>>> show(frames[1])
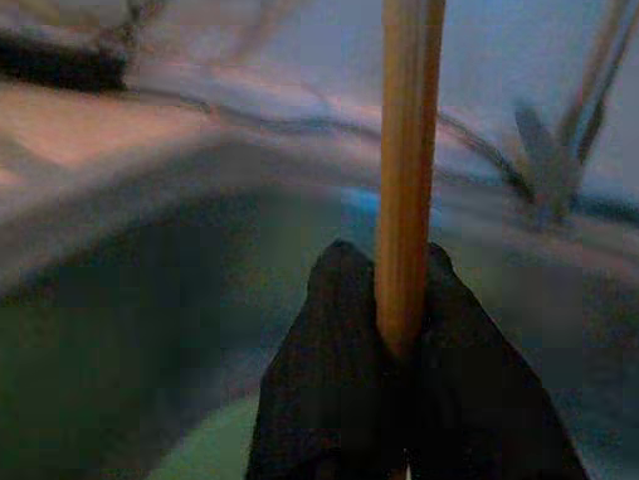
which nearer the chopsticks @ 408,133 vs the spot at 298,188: the chopsticks @ 408,133
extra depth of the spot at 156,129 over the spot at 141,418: 0.108 m
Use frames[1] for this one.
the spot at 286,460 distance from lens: 0.057 m
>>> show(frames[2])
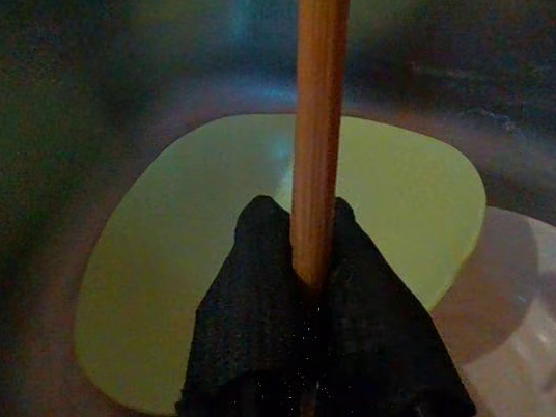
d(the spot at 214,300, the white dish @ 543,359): 0.215 m
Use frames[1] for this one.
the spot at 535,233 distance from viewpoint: 0.370 m
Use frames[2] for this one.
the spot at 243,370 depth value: 0.055 m
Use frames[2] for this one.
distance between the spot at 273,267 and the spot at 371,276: 0.016 m
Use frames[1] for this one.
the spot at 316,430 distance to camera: 0.057 m
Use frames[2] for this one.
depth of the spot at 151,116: 0.309 m
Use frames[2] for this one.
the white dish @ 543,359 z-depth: 0.214 m
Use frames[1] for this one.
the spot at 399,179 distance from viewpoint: 0.067 m
